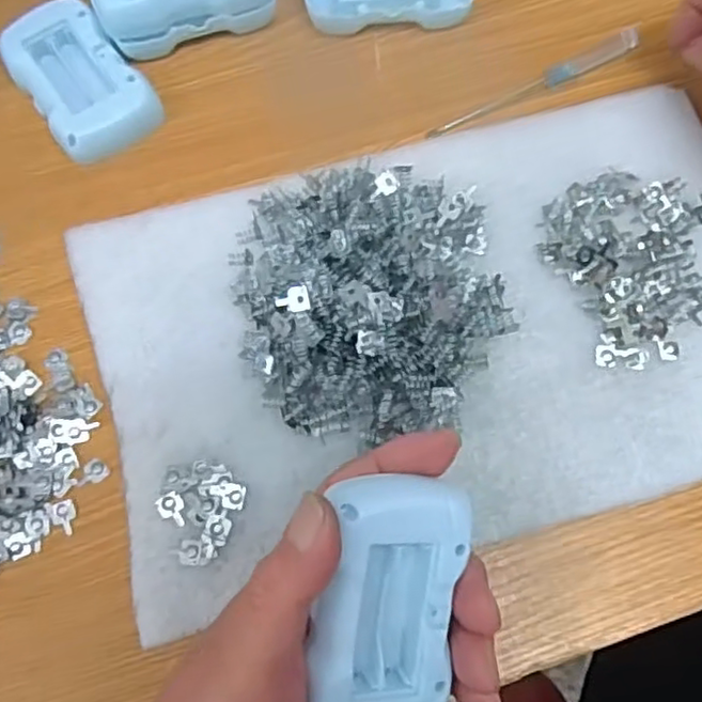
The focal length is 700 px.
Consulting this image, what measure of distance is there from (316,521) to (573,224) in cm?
20.0

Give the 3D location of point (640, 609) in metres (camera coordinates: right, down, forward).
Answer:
(0.118, 0.105, 0.283)

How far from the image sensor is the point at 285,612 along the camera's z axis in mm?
201

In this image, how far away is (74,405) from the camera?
30.6 centimetres

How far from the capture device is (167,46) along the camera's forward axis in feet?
1.172

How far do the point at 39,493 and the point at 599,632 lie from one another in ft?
0.785

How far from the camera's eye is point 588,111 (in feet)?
1.127

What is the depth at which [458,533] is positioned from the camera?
228mm

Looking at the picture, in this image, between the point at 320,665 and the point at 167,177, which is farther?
the point at 167,177

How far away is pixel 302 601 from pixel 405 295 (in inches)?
5.46

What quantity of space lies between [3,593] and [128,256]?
15.1 centimetres

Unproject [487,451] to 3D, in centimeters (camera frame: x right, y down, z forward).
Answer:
(5.8, 4.3, 29.6)

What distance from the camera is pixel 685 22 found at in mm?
327

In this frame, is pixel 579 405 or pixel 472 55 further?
pixel 472 55

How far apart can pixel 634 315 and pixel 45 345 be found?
26.7 centimetres

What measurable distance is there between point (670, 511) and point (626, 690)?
0.313m

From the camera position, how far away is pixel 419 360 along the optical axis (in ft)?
0.946

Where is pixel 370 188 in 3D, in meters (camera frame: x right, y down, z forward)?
(0.009, -0.075, 0.320)

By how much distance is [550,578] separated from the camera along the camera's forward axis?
28.6 centimetres

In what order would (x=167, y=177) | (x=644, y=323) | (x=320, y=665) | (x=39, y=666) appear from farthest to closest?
1. (x=167, y=177)
2. (x=644, y=323)
3. (x=39, y=666)
4. (x=320, y=665)

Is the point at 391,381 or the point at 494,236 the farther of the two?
the point at 494,236

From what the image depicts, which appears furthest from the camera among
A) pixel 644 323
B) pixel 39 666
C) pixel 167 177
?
pixel 167 177

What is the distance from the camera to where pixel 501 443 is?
29.7 centimetres
